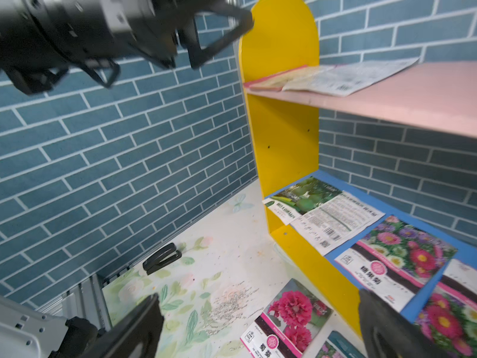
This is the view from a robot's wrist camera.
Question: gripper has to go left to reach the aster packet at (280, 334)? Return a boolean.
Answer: False

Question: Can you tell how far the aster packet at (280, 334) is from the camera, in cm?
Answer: 42.0 centimeters.

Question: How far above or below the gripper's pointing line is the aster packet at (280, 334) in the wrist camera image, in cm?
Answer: 36.0 centimeters down.

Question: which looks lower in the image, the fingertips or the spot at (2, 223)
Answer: The fingertips.

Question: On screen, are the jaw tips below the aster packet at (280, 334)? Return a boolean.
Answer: False.

